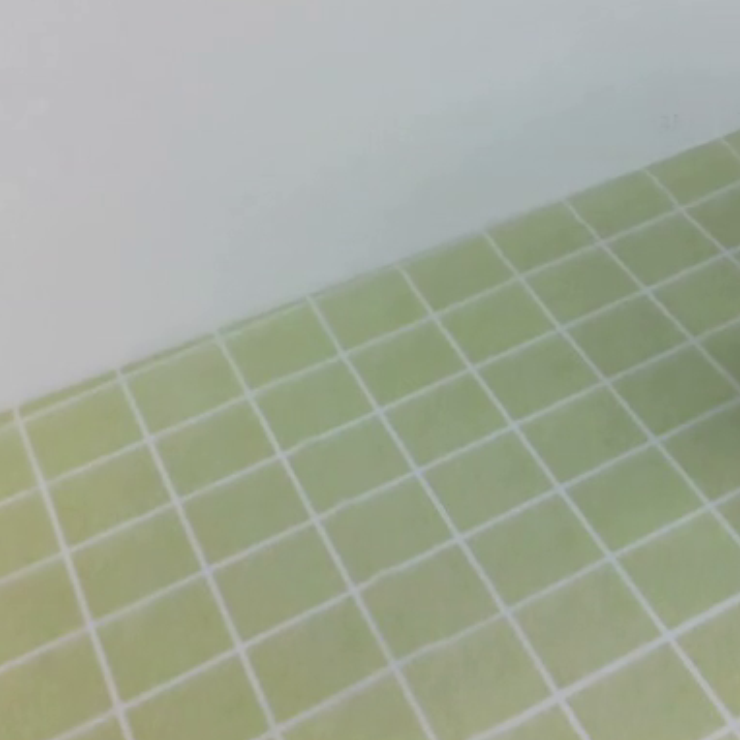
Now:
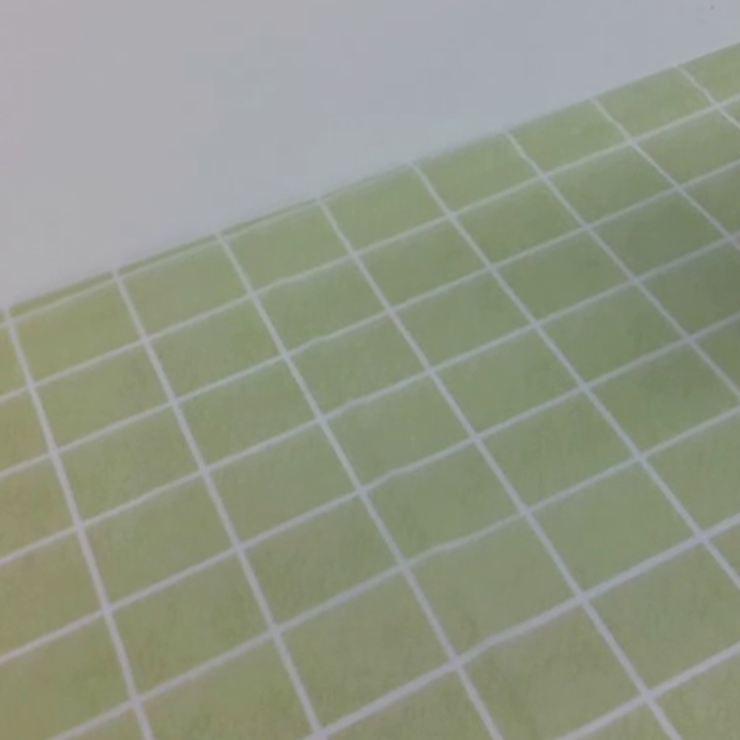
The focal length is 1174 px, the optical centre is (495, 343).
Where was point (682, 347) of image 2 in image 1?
[649, 449]
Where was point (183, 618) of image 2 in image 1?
[190, 717]
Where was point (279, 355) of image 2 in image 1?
[276, 455]
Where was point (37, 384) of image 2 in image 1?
[48, 483]
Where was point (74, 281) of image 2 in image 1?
[79, 380]
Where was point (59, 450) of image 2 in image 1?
[70, 550]
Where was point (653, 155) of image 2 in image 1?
[622, 257]
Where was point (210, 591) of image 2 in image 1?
[214, 690]
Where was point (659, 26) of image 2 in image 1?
[627, 133]
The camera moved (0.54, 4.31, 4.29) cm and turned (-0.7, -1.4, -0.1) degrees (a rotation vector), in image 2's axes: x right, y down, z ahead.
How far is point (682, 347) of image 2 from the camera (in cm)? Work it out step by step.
In image 1: (649, 449)
Lens distortion: small
Without the rotation = (649, 449) rotated by (0.7, 1.4, 0.1) degrees = (678, 435)
Disparity in y = 435 - 347 = 88 px
Pixels from centre = 435 - 343 = 92 px
Depth = (focal length · move down - pixels from centre · move ahead) / disparity = (1174 · 4.31 - 92 · 4.29) / 88 = (5059.94 - 394.68) / 88 = 4665.26 / 88 = 53.0 cm
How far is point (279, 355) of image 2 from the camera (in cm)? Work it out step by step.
In image 1: (276, 455)
Lens distortion: small
Without the rotation = (276, 455) rotated by (0.7, 1.4, 0.1) degrees = (306, 440)
Disparity in y = 440 - 355 = 85 px
Pixels from centre = 440 - 343 = 97 px
Depth = (focal length · move down - pixels from centre · move ahead) / disparity = (1174 · 4.31 - 97 · 4.29) / 85 = (5059.94 - 416.13) / 85 = 4643.81 / 85 = 54.6 cm
